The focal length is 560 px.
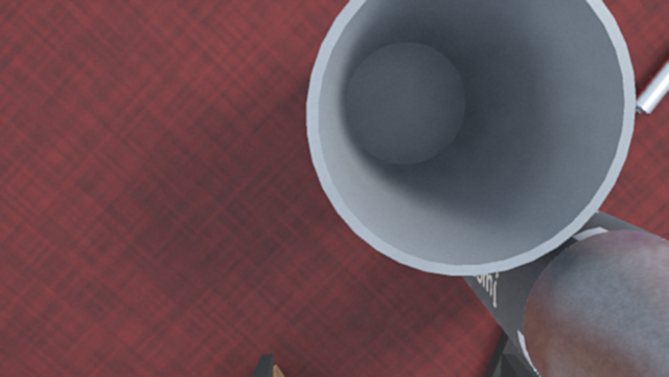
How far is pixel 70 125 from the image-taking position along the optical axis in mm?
258

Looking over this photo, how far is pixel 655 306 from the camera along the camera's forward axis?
13.1cm

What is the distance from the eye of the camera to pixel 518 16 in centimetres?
17.6

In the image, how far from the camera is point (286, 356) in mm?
282

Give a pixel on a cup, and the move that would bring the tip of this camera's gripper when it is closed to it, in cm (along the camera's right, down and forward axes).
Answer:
[469,126], offset (4.9, -6.8, 12.6)

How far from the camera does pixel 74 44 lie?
0.252m

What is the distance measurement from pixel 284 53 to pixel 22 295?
0.174 meters

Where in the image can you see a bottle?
[587, 303]

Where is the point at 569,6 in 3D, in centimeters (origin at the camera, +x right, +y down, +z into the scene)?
(6.4, -5.0, 15.2)

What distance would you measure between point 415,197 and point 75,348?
0.619 ft

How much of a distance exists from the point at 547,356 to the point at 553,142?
70mm

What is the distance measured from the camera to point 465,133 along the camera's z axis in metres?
0.252

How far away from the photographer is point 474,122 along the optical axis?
248 mm

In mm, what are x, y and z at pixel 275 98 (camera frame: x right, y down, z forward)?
(-28, -42, 259)

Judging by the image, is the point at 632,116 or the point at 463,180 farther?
the point at 463,180

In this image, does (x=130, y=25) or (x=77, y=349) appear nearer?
(x=130, y=25)

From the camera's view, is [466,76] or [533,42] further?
[466,76]

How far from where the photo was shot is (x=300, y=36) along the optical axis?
0.835 ft
